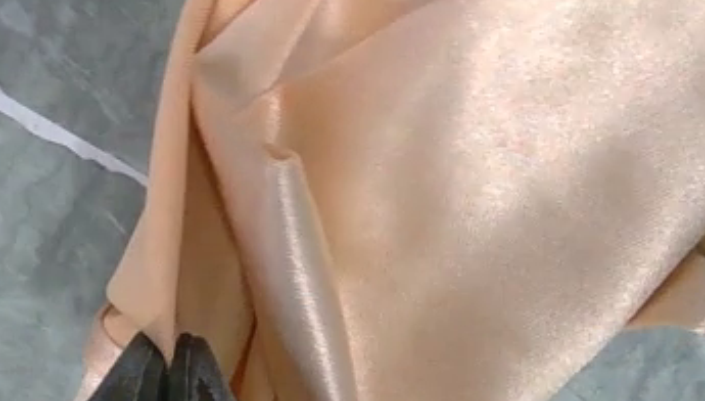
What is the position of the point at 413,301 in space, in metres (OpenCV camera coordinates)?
(0.011, 0.019, 0.167)

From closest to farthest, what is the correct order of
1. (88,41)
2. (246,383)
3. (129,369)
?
(129,369)
(246,383)
(88,41)

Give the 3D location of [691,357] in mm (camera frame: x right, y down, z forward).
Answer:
(75, 36, 211)

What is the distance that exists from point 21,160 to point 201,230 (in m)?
0.060

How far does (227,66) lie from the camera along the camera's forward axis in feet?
0.514

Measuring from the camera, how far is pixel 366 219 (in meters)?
0.164

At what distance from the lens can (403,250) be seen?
0.543 feet

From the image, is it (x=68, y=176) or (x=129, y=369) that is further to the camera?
(x=68, y=176)

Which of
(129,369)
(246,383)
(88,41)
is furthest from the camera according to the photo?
(88,41)

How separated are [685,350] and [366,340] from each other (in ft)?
0.279

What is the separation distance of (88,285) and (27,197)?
0.024 metres

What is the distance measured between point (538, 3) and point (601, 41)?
0.013 m

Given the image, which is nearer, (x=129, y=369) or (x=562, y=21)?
(x=129, y=369)

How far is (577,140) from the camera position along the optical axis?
16.4 cm

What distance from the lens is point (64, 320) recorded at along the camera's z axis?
191 mm

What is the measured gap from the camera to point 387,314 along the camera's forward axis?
0.166 meters

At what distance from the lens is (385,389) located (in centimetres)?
16.5

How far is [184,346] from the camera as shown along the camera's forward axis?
13.0 centimetres

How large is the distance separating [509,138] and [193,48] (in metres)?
0.058

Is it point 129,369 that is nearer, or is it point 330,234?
point 129,369

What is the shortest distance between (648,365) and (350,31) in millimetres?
106

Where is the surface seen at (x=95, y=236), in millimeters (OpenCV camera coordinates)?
(-56, 8, 185)

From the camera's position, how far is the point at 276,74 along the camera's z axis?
6.32 inches
